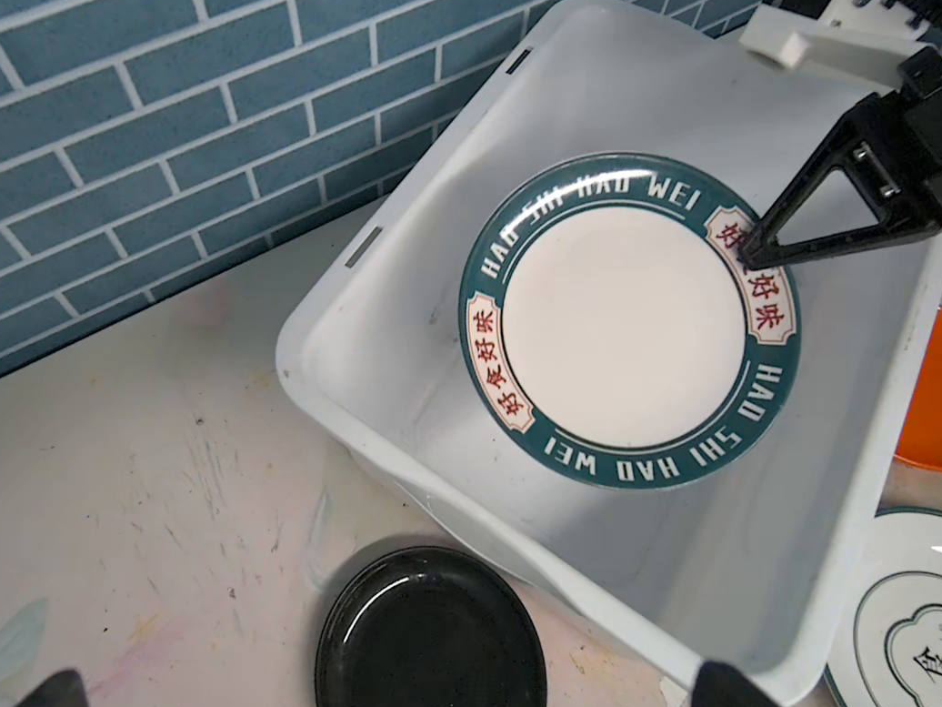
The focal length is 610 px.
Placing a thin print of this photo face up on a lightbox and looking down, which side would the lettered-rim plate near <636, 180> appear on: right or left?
Right.
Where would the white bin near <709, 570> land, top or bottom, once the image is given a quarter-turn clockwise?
Bottom.
